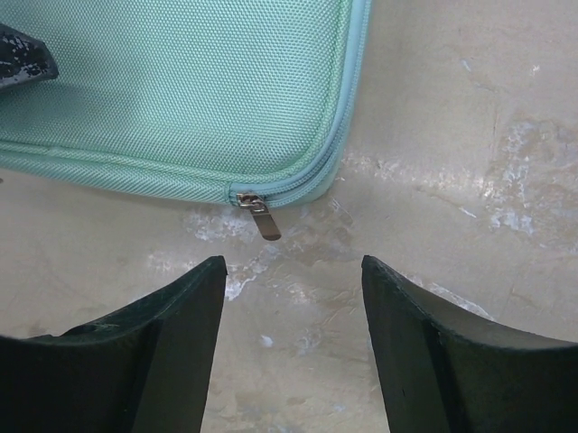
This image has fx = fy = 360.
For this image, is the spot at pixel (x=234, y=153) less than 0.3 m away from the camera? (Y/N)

Y

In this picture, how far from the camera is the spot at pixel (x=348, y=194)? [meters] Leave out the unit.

0.249

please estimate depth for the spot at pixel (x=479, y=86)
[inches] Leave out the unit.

9.3

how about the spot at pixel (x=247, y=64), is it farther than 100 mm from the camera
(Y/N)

Y

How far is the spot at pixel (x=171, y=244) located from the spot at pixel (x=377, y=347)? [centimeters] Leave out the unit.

18.9

